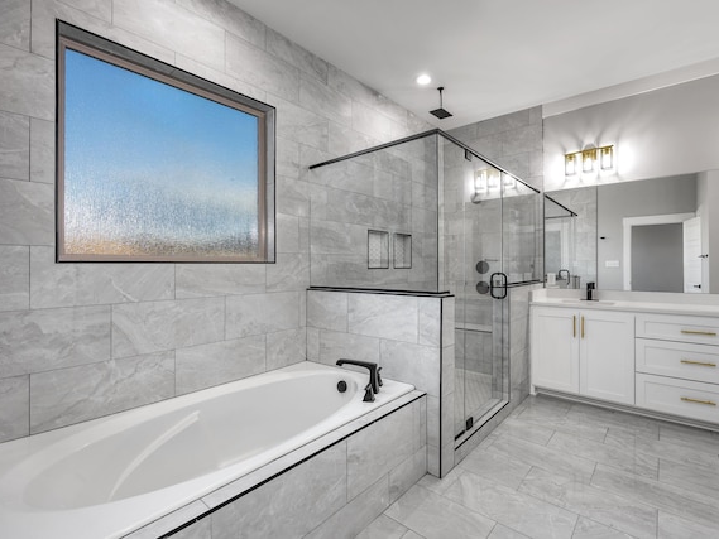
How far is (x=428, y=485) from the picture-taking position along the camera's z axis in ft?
6.37

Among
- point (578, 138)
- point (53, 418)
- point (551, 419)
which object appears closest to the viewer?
point (53, 418)

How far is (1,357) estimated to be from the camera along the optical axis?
1.51 metres

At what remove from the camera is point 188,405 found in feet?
6.13

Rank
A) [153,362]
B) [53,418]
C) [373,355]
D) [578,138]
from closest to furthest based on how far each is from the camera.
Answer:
[53,418], [153,362], [373,355], [578,138]

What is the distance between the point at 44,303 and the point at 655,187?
13.8 feet

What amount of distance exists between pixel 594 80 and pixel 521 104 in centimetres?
67

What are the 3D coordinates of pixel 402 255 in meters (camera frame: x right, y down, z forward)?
(0.28, -0.09, 2.29)

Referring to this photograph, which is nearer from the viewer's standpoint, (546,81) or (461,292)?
(461,292)

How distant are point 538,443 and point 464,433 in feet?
1.81

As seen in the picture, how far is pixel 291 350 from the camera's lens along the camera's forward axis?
2562mm

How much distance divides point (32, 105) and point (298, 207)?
4.65 ft

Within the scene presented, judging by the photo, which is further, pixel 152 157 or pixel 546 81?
pixel 546 81

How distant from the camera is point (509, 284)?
2.92 metres

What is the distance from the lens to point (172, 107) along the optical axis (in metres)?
2.12

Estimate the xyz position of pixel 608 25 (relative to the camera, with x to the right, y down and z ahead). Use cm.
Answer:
(168, -165, 235)

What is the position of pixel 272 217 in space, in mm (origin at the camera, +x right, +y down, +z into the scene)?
(-589, -353, 2489)

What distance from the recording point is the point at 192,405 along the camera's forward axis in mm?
1878

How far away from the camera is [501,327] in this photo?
2.84m

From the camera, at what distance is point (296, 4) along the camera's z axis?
7.40 feet

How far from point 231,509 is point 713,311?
3152mm

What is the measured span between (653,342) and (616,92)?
2242mm

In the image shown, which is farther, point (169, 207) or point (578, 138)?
point (578, 138)
